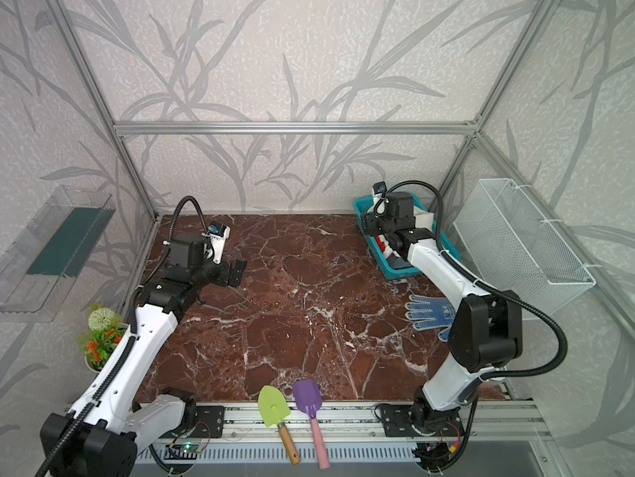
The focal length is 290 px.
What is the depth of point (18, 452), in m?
0.64
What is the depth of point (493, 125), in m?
0.93
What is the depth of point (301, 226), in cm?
120.2
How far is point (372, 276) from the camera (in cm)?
104.3
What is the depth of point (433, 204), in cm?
123.6
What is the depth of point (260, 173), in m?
1.14
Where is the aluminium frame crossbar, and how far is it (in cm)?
(441, 128), 97.0 cm
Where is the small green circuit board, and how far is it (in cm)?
(183, 451), 72.1 cm
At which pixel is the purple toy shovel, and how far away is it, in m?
(307, 393), 0.790 m
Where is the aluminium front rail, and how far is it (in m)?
(270, 423), 0.750 m
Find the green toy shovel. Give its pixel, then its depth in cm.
(274, 410), 76.3 cm
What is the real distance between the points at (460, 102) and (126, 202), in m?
1.20
